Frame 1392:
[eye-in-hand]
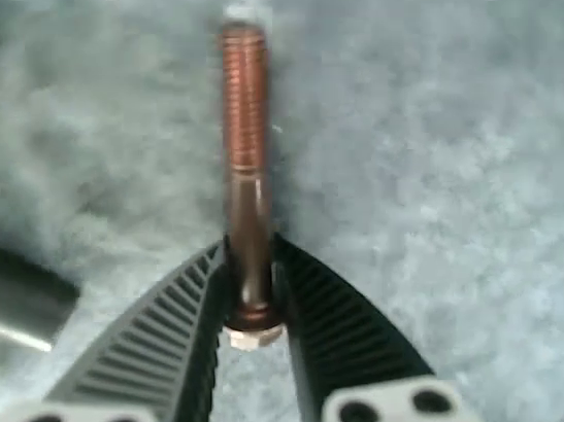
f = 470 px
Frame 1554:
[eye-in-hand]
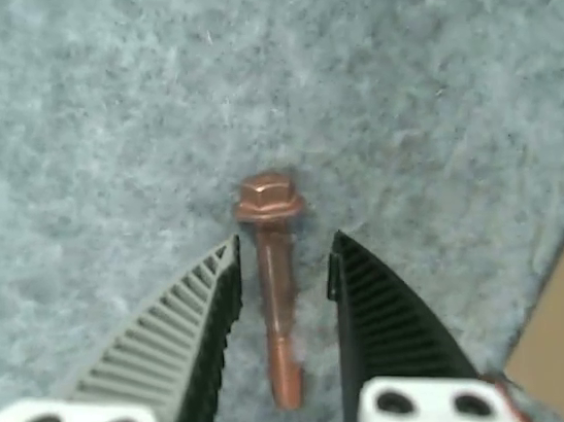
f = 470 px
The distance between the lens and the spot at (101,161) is 12.9 centimeters.
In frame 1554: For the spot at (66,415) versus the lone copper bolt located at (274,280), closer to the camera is the spot at (66,415).
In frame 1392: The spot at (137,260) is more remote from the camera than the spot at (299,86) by 2.1 centimeters.
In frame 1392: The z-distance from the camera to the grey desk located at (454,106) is 10.7 centimeters.
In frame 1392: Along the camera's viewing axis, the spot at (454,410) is 7.3 centimeters out.
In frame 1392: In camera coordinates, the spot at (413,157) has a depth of 11.3 centimeters.
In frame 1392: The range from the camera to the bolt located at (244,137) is 10.2 centimeters.
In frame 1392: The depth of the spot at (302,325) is 9.5 centimeters.
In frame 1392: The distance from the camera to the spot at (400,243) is 12.7 centimeters.
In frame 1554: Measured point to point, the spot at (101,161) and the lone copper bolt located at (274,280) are 5.9 centimeters apart.
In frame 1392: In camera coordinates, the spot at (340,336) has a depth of 9.1 centimeters.
